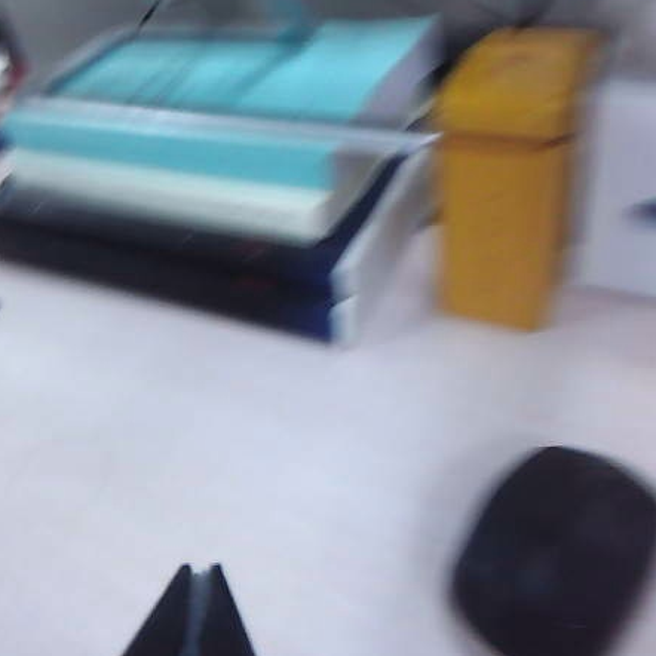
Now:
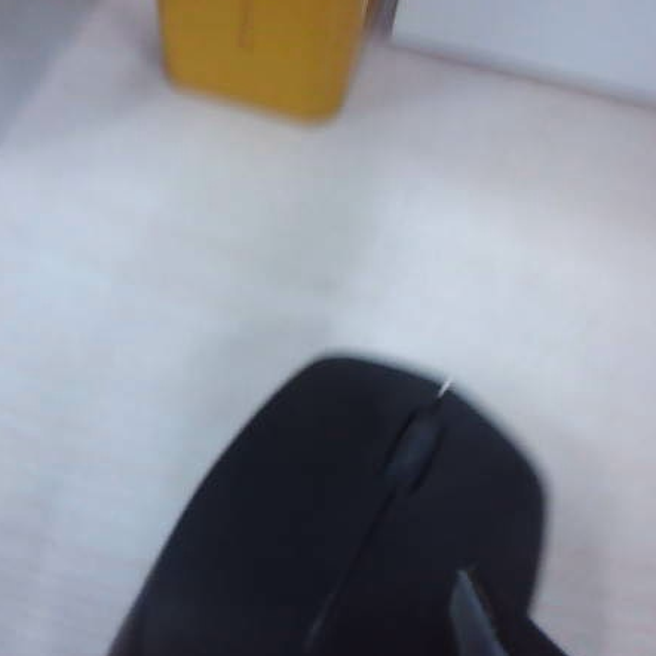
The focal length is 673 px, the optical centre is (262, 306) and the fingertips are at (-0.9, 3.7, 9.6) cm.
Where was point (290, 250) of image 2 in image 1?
[517, 396]
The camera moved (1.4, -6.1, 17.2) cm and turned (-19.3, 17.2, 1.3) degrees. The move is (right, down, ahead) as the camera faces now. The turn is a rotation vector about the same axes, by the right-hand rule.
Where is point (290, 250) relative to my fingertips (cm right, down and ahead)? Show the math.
Same point in image 1: (517, 396)
Lens distortion: small
With the camera's turn undone = (517, 396) rotated by (19.3, -17.2, -1.3) degrees = (303, 163)
Disparity in y = 163 − 250 = -87 px
Pixels from centre = 163 − 306 = -143 px
Depth = (focal length × move down − pixels from centre × move ahead) ÷ disparity = (673 × (-6.1) − (-143) × 17.2) ÷ (-87) = (-4105.3 − (-2459.6)) ÷ (-87) = -1645.7 ÷ (-87) = 18.9 cm
Right of the camera = (x − centre x) × depth ÷ focal length = (290 − 262) × 18.9 ÷ 673 = 0.8 cm
Down from the camera = (y − centre y) × depth ÷ focal length = (250 − 306) × 18.9 ÷ 673 = -1.6 cm
Offset = (right, down, depth) − fingertips = (0.8, -1.6, 18.9) − (-0.9, 3.7, 9.6) = (1.7, -5.3, 9.3) cm
If I closed now, would that point be between the fingertips? no
